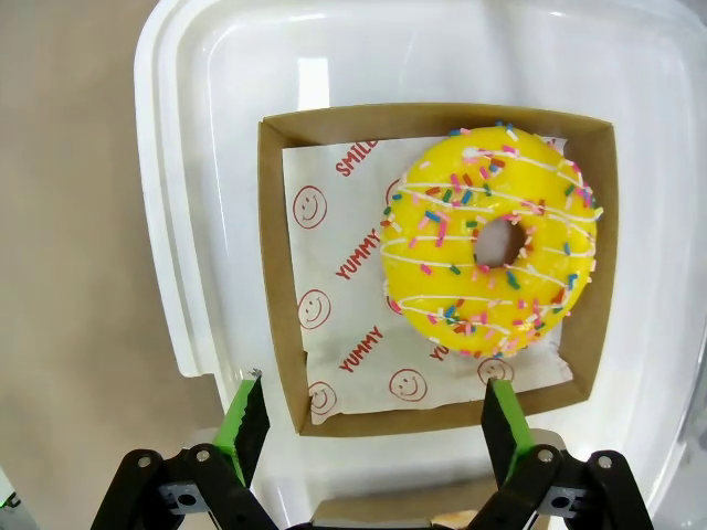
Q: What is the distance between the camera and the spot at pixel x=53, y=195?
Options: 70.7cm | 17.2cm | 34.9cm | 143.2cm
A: 17.2cm
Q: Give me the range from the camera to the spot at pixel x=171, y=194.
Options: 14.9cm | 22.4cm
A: 14.9cm
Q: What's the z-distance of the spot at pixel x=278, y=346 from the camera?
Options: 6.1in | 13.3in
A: 6.1in
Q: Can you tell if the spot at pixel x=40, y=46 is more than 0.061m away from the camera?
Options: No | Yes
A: Yes
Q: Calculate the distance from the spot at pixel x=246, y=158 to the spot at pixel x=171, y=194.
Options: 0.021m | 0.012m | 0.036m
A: 0.036m
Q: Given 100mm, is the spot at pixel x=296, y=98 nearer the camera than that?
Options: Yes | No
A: No
